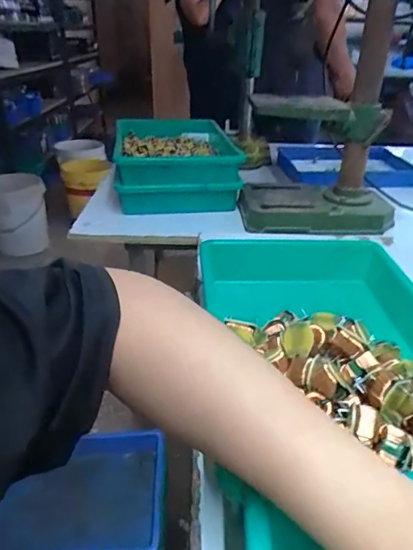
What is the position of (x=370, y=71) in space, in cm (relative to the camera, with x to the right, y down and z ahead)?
(28.1, -34.8, 75.0)

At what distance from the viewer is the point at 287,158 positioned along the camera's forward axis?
122.6 cm

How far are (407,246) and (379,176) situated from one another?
40.5cm

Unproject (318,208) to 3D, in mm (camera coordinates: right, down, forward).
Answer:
(209, -124, 818)

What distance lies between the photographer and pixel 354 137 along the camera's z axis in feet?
2.616

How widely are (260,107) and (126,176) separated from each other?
0.930ft

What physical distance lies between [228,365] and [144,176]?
2.140 ft

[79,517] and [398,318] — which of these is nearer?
[398,318]

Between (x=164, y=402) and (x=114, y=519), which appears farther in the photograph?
(x=114, y=519)

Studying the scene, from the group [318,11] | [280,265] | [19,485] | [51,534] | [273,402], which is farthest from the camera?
[318,11]

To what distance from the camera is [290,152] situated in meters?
1.253

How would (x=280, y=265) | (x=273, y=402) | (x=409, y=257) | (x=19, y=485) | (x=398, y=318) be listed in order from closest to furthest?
1. (x=273, y=402)
2. (x=398, y=318)
3. (x=280, y=265)
4. (x=409, y=257)
5. (x=19, y=485)

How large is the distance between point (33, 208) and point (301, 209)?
1878mm

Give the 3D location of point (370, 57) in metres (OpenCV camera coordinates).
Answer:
(0.273, -0.362, 0.728)

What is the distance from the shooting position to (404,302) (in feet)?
1.745

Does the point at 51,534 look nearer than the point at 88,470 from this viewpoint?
Yes

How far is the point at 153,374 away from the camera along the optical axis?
0.242 m

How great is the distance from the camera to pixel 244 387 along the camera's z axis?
0.238m

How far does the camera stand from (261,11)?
107.1 centimetres

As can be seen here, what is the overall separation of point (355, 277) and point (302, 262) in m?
0.077

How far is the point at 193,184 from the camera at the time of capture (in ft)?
2.808

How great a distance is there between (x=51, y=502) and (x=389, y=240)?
0.831 m

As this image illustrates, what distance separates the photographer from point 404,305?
53.2 cm
